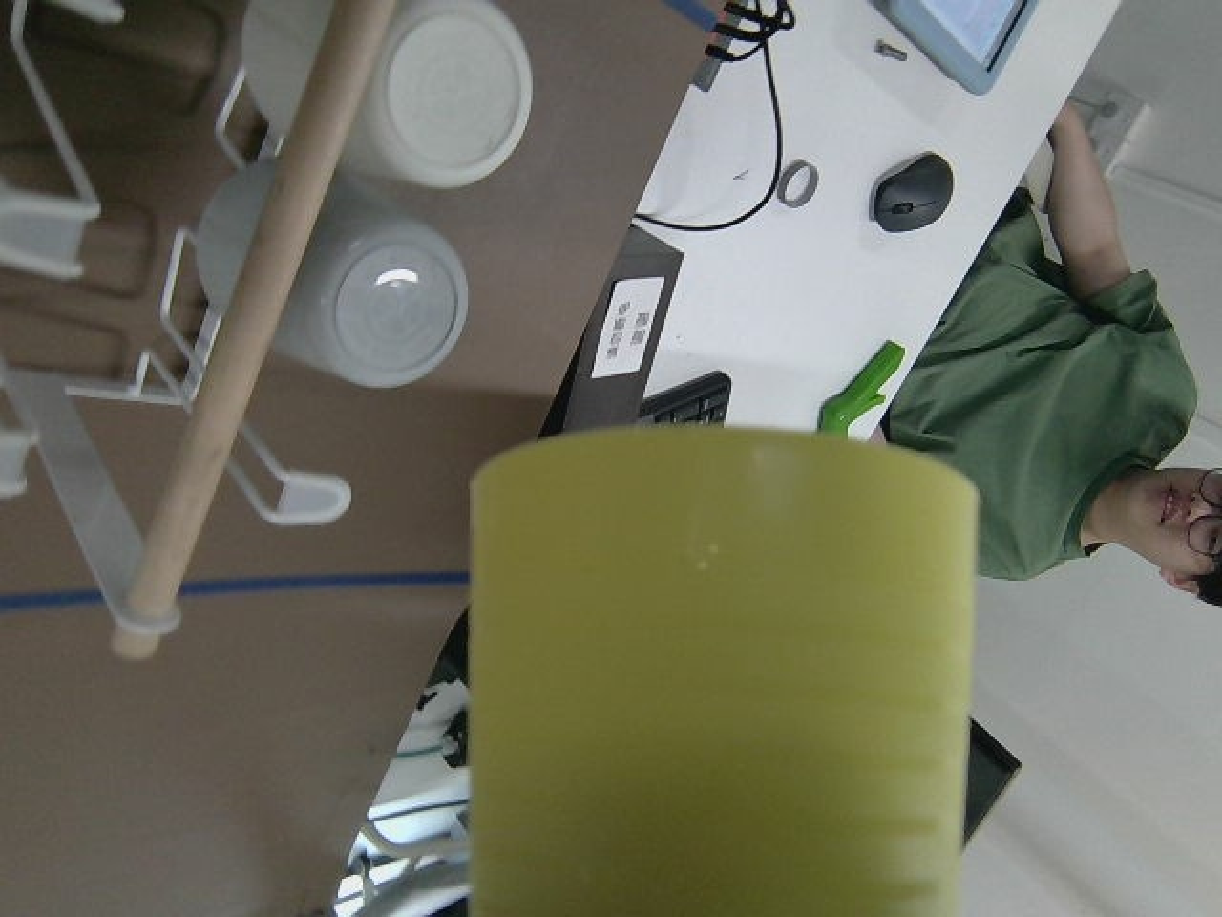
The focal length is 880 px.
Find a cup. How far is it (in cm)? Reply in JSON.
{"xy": [722, 616], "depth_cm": 10.3}
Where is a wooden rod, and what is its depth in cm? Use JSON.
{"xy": [146, 610], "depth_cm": 27.2}
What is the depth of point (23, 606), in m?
0.439
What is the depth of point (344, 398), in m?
0.492
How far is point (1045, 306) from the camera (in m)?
1.355
